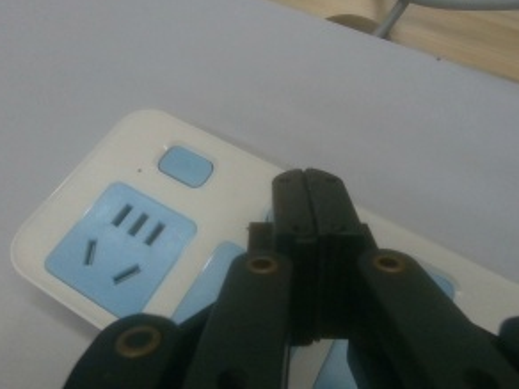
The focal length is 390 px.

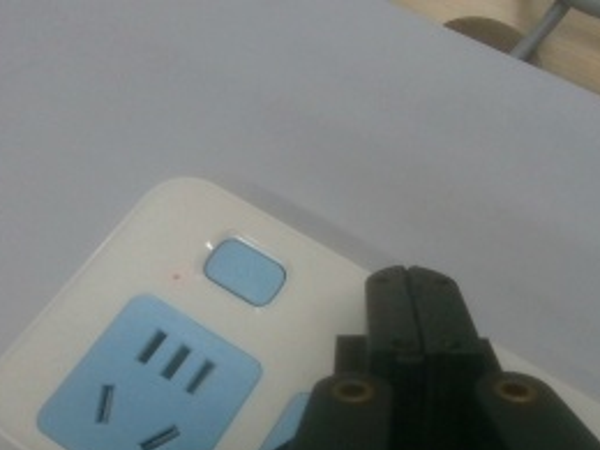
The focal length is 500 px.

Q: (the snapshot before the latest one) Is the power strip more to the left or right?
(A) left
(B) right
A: (A) left
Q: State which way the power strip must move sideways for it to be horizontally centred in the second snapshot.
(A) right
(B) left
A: (A) right
